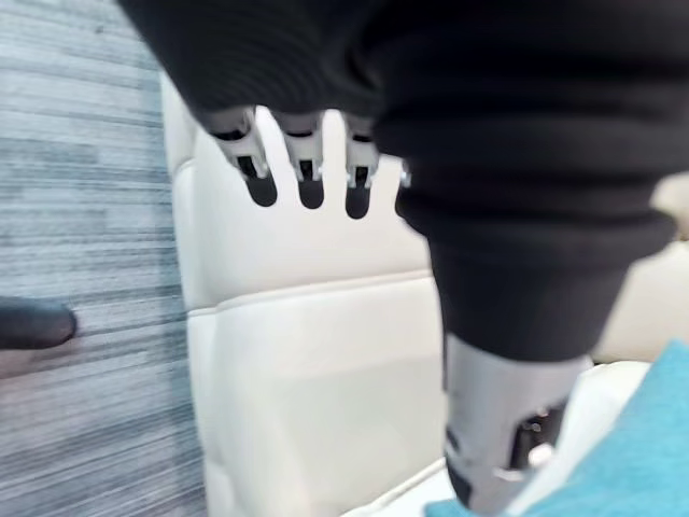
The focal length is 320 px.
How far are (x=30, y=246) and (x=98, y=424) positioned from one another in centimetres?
26.9

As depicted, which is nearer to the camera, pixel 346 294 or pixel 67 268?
pixel 346 294

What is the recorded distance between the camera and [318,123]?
11.3cm

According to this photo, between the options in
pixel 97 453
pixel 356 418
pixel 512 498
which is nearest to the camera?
pixel 512 498

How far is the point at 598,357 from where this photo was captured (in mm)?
546

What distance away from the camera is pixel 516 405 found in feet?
0.21

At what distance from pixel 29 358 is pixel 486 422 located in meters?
0.59

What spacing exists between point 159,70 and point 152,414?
583 millimetres

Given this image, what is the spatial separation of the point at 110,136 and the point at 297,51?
632 millimetres

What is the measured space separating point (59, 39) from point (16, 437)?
588 millimetres

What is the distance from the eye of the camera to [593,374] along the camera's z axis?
0.49 metres

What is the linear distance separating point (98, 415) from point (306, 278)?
1.417 ft

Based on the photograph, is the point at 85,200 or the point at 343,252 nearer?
the point at 343,252

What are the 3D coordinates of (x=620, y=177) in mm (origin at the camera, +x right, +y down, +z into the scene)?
(36, -12, 43)

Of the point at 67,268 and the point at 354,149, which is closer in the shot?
the point at 354,149

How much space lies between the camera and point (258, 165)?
0.13 m

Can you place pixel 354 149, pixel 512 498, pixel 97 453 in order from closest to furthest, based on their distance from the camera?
pixel 512 498 < pixel 354 149 < pixel 97 453

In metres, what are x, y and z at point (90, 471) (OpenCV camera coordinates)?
(-0.364, 0.282, 0.450)

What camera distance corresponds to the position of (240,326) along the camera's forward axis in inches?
10.45

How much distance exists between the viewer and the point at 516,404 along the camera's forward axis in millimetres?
65

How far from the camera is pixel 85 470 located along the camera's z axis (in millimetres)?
447

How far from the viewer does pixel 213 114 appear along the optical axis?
0.08 metres

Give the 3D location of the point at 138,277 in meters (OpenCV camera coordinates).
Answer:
(-0.339, 0.014, 0.515)
